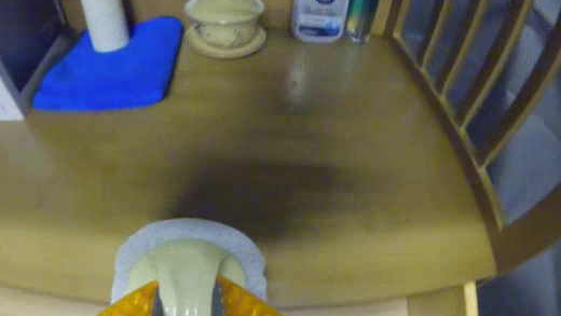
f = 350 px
Prompt: depth of the wooden countertop at (247,162)
(in metres) No need to be exact.
Response: 0.28 m

Prompt: If you measured from the camera, would the saucer at (218,53) or pixel (145,155) be closer?
Response: pixel (145,155)

Prompt: how far is it the blue cloth at (117,71) to the saucer at (218,53)
(in metres) No need to be exact.
Response: 0.11 m

Prompt: What distance is pixel (394,235) from the camera at (metres)? No need to be exact.
Response: 0.25 m

Prompt: In three-dimensional space, how far apart are pixel (145,155) and the wooden countertop at (247,162) (metres)? No need to be exact.
Response: 0.08 m

Prompt: For this image, determine the depth of the blue cloth at (117,71). (in metres) No need to be exact.
Response: 0.31 m

Prompt: Give the depth of pixel (182,104) relative to the camera. (in metres) No need to be exact.
Response: 0.32 m

Prompt: Work out how far pixel (31,9) is from the camera's viewpoint. (in metres) No need to be exact.
Response: 0.27 m

